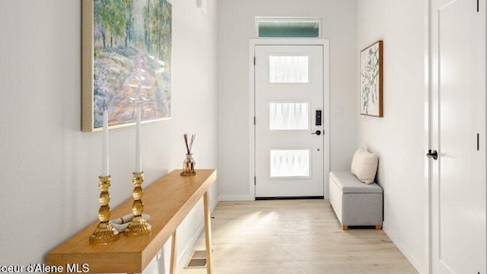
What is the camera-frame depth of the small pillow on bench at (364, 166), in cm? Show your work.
Edge pixels: (364, 148), (364, 183)
Physical size across the line of sight ≈ 37.1 cm
Size in pixels = 183 - 148 = 35 px
Focal length ≈ 370 px
Depth = focal length × physical size / size in pixels = 370 × 37.1 / 35 = 392.2 cm
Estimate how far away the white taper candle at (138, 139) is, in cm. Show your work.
Edge pixels: (138, 106), (137, 172)
Physical size across the line of sight ≈ 24.9 cm
Size in pixels = √((138 - 137)² + (172 - 106)²) = 66 px
Depth = focal length × physical size / size in pixels = 370 × 24.9 / 66 = 139.6 cm
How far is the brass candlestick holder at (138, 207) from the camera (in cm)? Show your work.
Edge pixels: (142, 171), (133, 235)
Physical size across the line of sight ≈ 23.7 cm
Size in pixels = √((142 - 133)² + (235 - 171)²) = 65 px
Depth = focal length × physical size / size in pixels = 370 × 23.7 / 65 = 134.9 cm
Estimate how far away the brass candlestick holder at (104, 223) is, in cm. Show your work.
Edge pixels: (109, 175), (99, 244)
Physical size across the line of sight ≈ 23.6 cm
Size in pixels = √((109 - 99)² + (244 - 175)²) = 70 px
Depth = focal length × physical size / size in pixels = 370 × 23.6 / 70 = 124.7 cm
